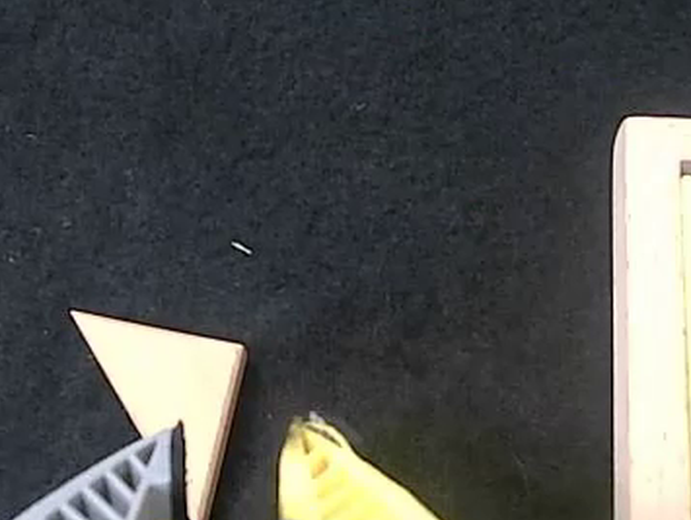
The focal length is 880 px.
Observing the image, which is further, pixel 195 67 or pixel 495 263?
pixel 195 67

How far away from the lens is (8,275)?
6.92 inches

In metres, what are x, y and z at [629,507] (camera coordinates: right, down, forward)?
(0.046, 0.041, 0.153)

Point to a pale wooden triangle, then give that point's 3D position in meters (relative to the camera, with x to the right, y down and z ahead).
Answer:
(168, 382), at (-0.032, 0.022, 0.158)

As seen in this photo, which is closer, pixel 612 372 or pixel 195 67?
pixel 612 372

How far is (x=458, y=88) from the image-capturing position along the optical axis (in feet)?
0.622

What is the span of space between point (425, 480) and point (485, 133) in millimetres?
71

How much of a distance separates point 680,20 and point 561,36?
23 millimetres

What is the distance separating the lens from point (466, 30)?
19.5 centimetres

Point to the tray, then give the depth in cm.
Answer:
[645,427], 15.8 cm

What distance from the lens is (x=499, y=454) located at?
15.9cm

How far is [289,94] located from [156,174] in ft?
0.109

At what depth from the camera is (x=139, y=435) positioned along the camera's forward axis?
16.1 centimetres

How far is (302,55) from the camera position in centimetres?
19.5

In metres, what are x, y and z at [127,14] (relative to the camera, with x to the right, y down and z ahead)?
(-0.050, -0.056, 0.201)

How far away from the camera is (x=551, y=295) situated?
0.171 metres

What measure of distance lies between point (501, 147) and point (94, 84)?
0.291ft

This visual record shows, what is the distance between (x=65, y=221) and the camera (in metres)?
0.181
